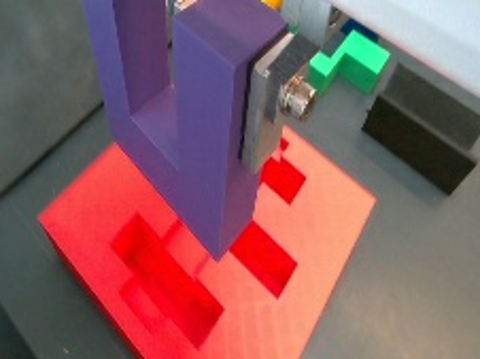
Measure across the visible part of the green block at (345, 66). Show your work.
Real size ≈ 7.3 cm
Edge pixels: (328, 56), (375, 85)
Size in pixels = √((375 − 328)² + (85 − 56)²) = 55 px
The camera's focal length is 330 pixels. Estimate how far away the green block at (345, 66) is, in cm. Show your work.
Distance from the camera = focal length × real size ÷ size in pixels = 330 × 7.3 ÷ 55 = 43.8 cm
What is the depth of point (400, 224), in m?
0.381
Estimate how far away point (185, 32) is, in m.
0.124
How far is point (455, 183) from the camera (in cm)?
38.9
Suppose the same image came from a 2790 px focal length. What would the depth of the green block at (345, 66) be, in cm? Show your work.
Distance from the camera = focal length × real size ÷ size in pixels = 2790 × 7.3 ÷ 55 = 370.3 cm
